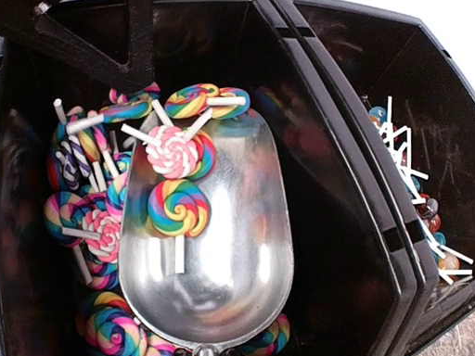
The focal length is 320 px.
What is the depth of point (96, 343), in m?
0.116
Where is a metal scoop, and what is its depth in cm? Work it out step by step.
Position in the image: (211, 308)
Edge pixels: (121, 281), (292, 256)
Apparent size = √((292 − 121)² + (281 − 256)²) = 173 px
True size ≈ 5.7 cm
Distance from the camera = focal length × true size / apparent size = 320 × 5.7 / 173 = 10.5 cm
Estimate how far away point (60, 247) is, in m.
0.127
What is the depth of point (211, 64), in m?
0.151
